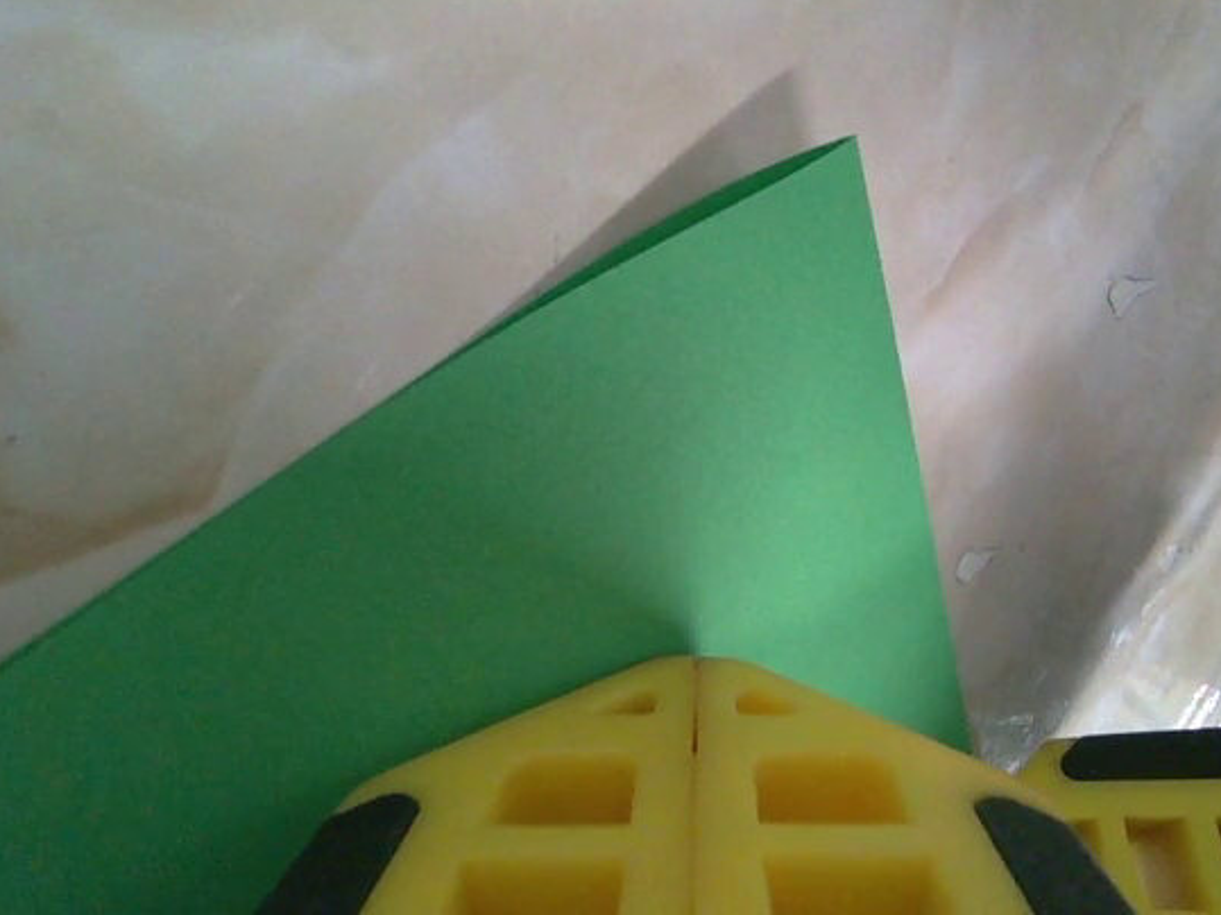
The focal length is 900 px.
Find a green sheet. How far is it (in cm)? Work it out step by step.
Pixel: (664, 463)
Edge pixels: (35, 643), (912, 442)
Apparent size = sqrt((912 - 35)^2 + (643 - 442)^2) = 900 px
True size: about 8.5 cm
Distance = focal length * true size / apparent size = 900 * 8.5 / 900 = 8.5 cm
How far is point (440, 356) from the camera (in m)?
0.068
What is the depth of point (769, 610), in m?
0.097
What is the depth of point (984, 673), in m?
0.141
